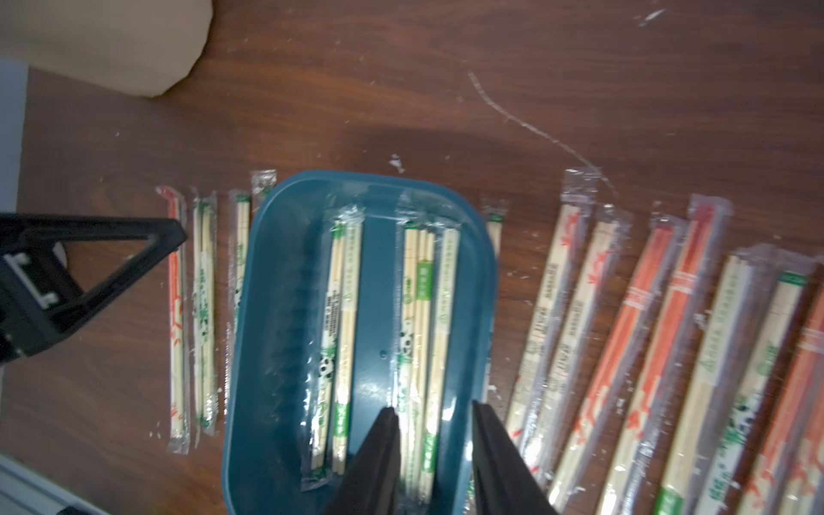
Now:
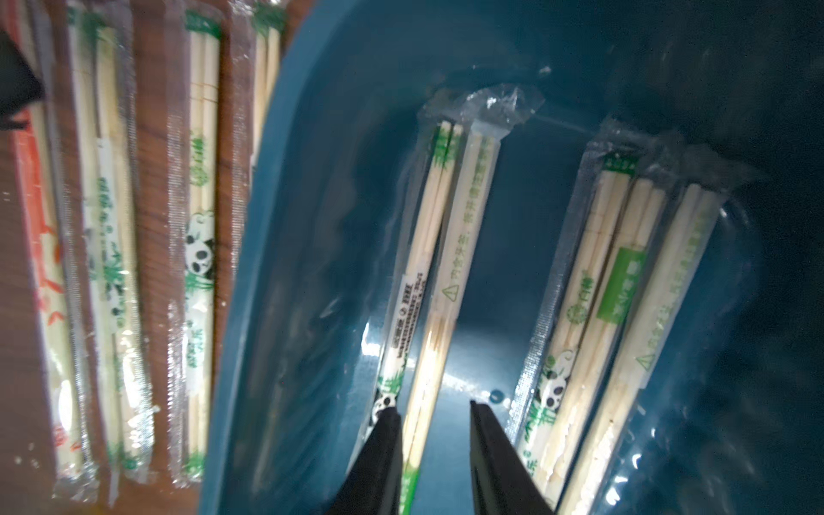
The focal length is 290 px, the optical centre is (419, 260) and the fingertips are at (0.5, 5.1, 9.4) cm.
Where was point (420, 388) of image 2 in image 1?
[343, 350]
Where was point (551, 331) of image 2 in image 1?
[400, 311]
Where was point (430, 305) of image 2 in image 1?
[342, 306]
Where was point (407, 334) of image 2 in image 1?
[332, 322]
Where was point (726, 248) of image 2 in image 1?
[464, 254]
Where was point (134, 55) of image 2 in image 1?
[217, 214]
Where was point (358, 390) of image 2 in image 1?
[313, 360]
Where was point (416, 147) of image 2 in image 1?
[324, 233]
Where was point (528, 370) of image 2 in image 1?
[394, 335]
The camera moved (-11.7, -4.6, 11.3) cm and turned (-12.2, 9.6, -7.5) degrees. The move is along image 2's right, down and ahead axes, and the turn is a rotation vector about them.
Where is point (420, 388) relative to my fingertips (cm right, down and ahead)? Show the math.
Same point in image 1: (343, 350)
Lens distortion: small
Without the rotation = (343, 350) rotated by (12.2, -9.6, 7.5) degrees = (285, 275)
Disparity in x = 285 - 420 = -135 px
Pixels from centre = 285 - 419 = -134 px
Depth = (focal length × move right - pixels from centre × move ahead) / disparity = (290 × (-11.7) - (-134) × 11.3) / (-135) = (-3393 - (-1514.2)) / (-135) = -1878.8 / (-135) = 13.9 cm
Right of the camera ≈ 0.0 cm
Down from the camera ≈ 5.7 cm
Offset = (right, down, depth) - fingertips = (0.0, 5.7, 13.9) - (0.5, 5.1, 9.4) = (-0.5, 0.6, 4.5) cm
Would closing now pinch that exact spot? no
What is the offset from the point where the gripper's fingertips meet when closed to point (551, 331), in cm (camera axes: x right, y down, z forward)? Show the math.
Same point in image 1: (400, 311)
Lens distortion: small
Without the rotation = (400, 311) rotated by (12.2, -9.6, 7.5) degrees = (348, 243)
Disparity in x = 348 - 551 = -203 px
Pixels from centre = 348 - 419 = -71 px
Depth = (focal length × move right - pixels from centre × move ahead) / disparity = (290 × (-11.7) - (-71) × 11.3) / (-203) = (-3393 - (-802.3)) / (-203) = -2590.7 / (-203) = 12.8 cm
Right of the camera ≈ 5.8 cm
Down from the camera ≈ 2.9 cm
Offset = (right, down, depth) - fingertips = (5.8, 2.9, 12.8) - (0.5, 5.1, 9.4) = (5.3, -2.2, 3.4) cm
Would closing now pinch that exact spot? no
